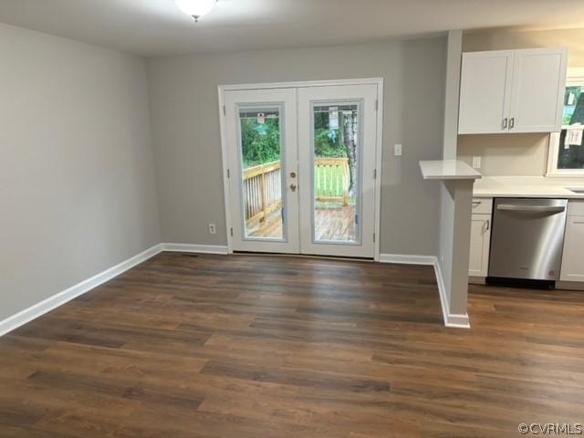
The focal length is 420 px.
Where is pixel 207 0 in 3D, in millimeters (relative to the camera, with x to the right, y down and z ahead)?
(-508, -1316, 2520)

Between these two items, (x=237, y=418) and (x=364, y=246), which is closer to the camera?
(x=237, y=418)

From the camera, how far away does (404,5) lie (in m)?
2.93

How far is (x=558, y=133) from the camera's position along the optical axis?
13.2ft

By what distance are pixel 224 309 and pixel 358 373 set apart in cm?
140

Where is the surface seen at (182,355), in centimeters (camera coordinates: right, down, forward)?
(-74, 93, 285)

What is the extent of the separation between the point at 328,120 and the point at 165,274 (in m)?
2.42

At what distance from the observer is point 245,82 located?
4.66m

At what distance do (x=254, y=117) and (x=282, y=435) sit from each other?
352cm

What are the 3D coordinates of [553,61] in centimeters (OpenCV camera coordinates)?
(230, -138, 368)

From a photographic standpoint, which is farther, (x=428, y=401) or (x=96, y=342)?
(x=96, y=342)

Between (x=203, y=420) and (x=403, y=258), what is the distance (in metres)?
3.05

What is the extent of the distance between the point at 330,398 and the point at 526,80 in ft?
10.7

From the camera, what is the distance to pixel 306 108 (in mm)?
4566

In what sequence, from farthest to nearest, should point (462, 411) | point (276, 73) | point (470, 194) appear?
point (276, 73) > point (470, 194) > point (462, 411)

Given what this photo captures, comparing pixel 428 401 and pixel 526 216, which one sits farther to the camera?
pixel 526 216

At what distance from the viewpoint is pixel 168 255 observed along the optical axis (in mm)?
5121

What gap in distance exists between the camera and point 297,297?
12.5 ft

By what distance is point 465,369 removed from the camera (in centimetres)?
259

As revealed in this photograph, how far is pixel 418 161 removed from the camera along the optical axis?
173 inches

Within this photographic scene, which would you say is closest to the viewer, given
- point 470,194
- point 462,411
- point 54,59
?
point 462,411

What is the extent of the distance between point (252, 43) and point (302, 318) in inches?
106

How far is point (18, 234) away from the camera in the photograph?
131 inches
